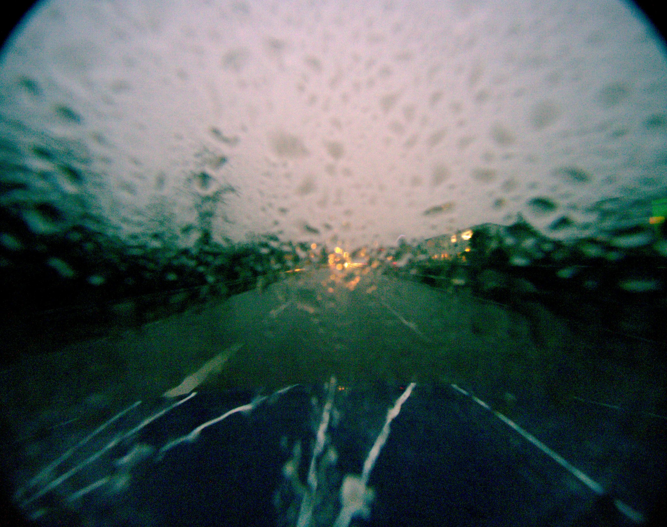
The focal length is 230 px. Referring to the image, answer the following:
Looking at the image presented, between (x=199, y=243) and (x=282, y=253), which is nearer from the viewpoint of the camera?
(x=199, y=243)

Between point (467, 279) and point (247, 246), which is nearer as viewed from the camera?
point (467, 279)

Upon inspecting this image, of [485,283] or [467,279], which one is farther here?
[467,279]

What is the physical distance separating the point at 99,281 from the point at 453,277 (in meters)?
19.1

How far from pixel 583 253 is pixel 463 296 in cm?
1853

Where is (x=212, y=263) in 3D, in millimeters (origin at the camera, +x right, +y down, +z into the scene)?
(-14970, -366, 28687)

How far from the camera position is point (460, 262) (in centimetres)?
4019

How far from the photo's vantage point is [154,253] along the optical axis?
6021cm

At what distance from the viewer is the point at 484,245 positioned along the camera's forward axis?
60.7 meters

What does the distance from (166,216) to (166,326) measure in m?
64.6

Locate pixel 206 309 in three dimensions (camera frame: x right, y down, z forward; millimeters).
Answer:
(-5310, 1778, 9695)

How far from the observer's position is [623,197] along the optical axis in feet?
148

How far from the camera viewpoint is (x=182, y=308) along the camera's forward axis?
404 inches

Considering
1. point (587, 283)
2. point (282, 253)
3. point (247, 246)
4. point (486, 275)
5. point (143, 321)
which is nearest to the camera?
point (587, 283)

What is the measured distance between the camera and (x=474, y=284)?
499 inches

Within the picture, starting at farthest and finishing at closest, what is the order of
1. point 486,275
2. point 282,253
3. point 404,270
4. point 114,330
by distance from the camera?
point 282,253 → point 404,270 → point 486,275 → point 114,330

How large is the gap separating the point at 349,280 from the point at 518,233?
63.4m

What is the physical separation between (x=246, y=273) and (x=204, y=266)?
468 cm

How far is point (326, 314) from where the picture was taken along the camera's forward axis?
772 centimetres

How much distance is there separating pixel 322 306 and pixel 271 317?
2273mm

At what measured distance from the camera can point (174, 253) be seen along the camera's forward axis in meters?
60.1

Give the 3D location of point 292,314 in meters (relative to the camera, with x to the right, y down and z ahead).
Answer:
(-1.44, 1.65, 7.96)

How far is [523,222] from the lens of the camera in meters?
61.8
